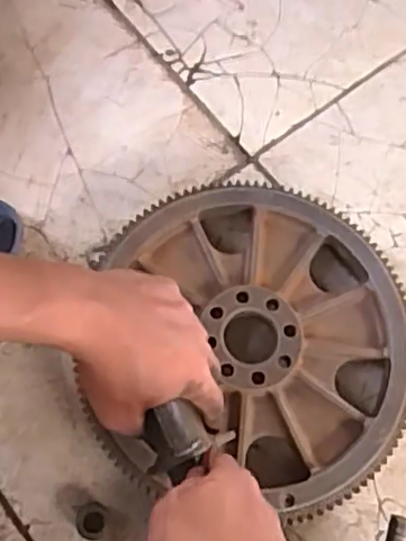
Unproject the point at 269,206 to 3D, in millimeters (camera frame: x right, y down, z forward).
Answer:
(68, -66, 707)

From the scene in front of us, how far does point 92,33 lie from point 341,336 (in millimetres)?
459

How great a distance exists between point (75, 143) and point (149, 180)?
94 millimetres

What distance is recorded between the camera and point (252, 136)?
0.793 meters

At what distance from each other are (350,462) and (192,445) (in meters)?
0.251

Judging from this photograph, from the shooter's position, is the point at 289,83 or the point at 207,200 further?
the point at 289,83

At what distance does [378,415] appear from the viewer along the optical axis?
646 millimetres

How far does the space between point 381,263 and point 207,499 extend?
418mm

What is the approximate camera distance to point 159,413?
438 millimetres

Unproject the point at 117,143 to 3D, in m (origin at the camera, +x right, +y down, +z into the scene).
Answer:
(-0.096, -0.143, 0.769)

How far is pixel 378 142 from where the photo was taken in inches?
31.11

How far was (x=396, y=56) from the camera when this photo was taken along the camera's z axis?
831mm

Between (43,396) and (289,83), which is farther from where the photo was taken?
(289,83)

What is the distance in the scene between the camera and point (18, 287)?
363 millimetres

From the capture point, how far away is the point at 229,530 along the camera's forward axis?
0.317m

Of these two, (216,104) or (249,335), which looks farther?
(216,104)

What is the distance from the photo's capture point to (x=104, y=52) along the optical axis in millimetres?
810

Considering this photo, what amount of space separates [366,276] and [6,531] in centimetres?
41.6

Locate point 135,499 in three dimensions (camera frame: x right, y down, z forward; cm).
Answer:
(-6.1, 20.6, 64.3)

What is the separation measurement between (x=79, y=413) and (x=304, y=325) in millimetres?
231

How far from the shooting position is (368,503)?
2.197ft
